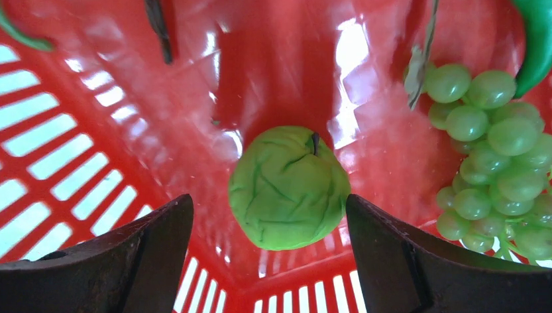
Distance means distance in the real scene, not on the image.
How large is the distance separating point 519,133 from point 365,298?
0.104 metres

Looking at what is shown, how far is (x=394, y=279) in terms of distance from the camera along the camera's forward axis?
8.9 centimetres

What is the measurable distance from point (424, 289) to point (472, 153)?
0.114 m

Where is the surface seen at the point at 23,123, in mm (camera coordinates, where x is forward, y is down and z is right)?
(147, -17, -130)

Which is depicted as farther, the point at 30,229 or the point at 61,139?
the point at 61,139

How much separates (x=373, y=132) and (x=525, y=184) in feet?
0.270

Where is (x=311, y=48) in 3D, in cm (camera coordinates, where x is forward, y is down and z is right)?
(16.4, -6.2, 2.0)

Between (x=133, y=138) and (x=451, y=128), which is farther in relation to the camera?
(x=133, y=138)

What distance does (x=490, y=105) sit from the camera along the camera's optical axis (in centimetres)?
13.7

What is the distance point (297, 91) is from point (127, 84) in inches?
4.13

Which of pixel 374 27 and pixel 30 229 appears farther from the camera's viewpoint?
pixel 374 27

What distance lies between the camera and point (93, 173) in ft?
0.563

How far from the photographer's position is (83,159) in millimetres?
170

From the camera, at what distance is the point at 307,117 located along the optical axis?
0.184m

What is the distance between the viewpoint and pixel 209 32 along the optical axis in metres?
0.162

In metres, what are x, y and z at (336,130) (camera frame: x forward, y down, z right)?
(0.187, -0.017, 0.039)

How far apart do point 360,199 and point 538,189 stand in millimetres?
92

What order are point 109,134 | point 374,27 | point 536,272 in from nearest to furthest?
point 536,272 < point 374,27 < point 109,134

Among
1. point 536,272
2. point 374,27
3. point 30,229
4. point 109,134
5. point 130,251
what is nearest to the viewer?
point 536,272

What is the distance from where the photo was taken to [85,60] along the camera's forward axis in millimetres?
171

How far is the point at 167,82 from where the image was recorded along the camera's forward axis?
0.576ft

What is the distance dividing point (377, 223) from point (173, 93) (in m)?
0.140

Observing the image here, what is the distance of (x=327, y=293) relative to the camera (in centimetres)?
22.4
